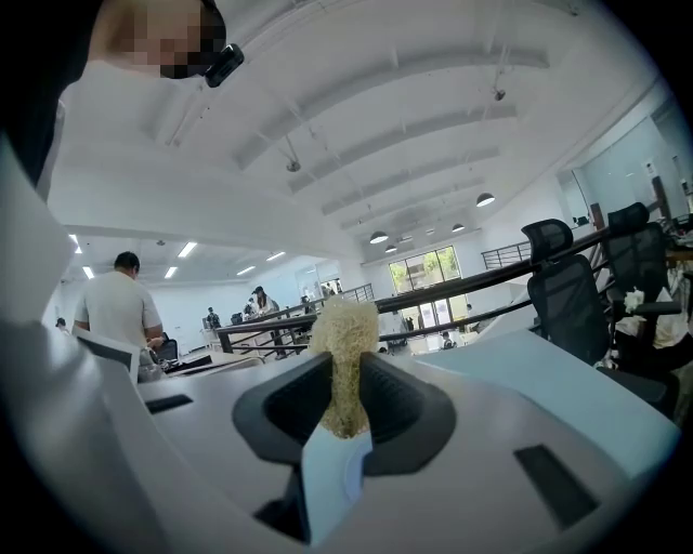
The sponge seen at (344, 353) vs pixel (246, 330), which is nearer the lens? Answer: The sponge seen at (344, 353).
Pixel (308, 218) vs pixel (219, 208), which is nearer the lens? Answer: Pixel (219, 208).
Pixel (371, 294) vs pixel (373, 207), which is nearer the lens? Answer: Pixel (373, 207).
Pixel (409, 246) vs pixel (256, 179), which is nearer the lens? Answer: Pixel (256, 179).
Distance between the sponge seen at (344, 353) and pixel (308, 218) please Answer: Around 16.0 feet.
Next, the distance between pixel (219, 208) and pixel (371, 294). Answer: Around 20.3 feet.
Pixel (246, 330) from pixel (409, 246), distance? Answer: Around 22.1 feet.
